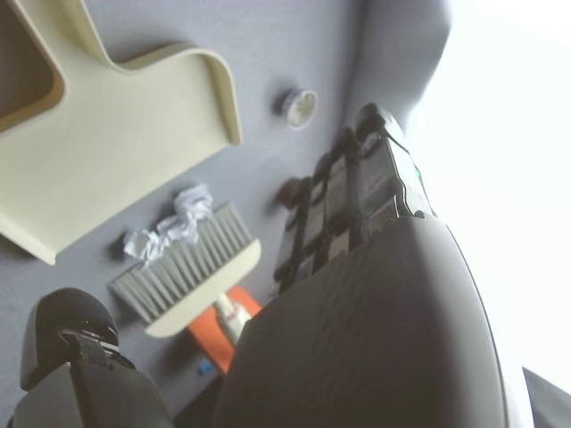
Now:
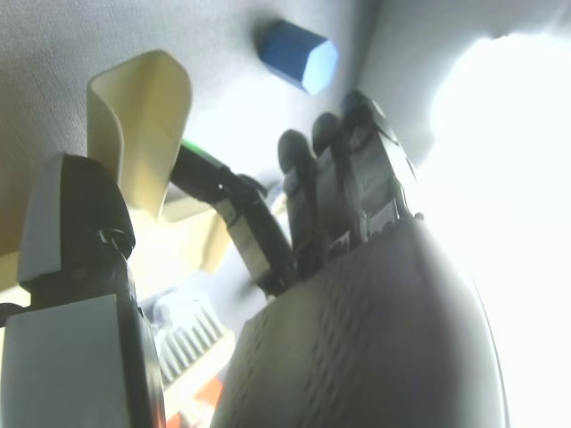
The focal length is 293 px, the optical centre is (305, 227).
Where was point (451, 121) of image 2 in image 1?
[460, 14]
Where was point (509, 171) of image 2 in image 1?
[520, 64]
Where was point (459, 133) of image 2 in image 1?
[469, 27]
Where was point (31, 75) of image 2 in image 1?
out of view
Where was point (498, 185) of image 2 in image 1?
[510, 82]
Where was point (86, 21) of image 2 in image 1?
out of view
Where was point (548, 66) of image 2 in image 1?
out of view
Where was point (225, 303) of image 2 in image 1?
[252, 216]
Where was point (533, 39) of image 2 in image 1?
out of view
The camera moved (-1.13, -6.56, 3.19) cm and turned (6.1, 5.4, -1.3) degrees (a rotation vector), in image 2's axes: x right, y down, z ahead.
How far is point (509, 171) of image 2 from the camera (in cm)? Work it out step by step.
Match in image 1: (520, 64)
Lens distortion: small
Without the rotation = (520, 64) rotated by (-6.1, -5.4, 1.3) degrees = (474, 115)
Disparity in y = 115 - 171 = -56 px
Pixels from centre = 115 - 227 = -112 px
Depth = (focal length · move down - pixels from centre · move ahead) / disparity = (293 · (-6.56) - (-112) · 3.19) / (-56) = (-1922.08 - (-357.28)) / (-56) = -1564.8 / (-56) = 27.9 cm
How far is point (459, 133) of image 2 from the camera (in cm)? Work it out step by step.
Match in image 1: (469, 27)
Lens distortion: small
Without the rotation = (469, 27) rotated by (-6.1, -5.4, 1.3) degrees = (430, 80)
Disparity in y = 80 - 133 = -53 px
Pixels from centre = 80 - 227 = -147 px
Depth = (focal length · move down - pixels from centre · move ahead) / disparity = (293 · (-6.56) - (-147) · 3.19) / (-53) = (-1922.08 - (-468.93)) / (-53) = -1453.15 / (-53) = 27.4 cm
